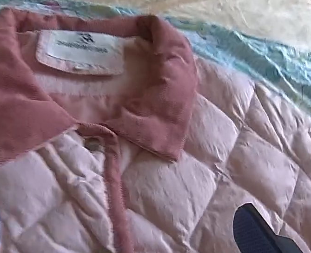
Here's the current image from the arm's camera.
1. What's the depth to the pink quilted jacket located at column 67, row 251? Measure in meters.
0.18
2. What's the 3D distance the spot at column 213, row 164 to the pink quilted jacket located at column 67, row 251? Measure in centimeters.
14
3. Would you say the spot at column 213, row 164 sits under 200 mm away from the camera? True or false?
false
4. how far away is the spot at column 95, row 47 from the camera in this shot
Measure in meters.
0.29
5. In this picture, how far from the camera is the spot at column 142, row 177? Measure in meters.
0.22
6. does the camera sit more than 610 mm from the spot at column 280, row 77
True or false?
false
